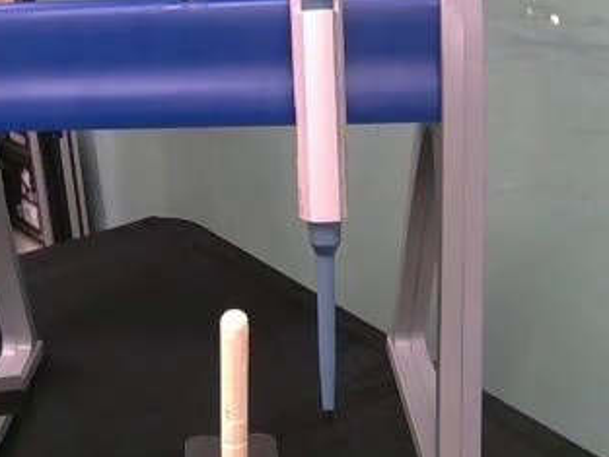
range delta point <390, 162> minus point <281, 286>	264 mm
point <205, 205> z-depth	1311 mm
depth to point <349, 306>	1064 mm
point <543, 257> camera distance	813 mm
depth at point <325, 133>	368 mm
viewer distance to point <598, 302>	782 mm
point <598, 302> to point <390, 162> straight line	275 mm
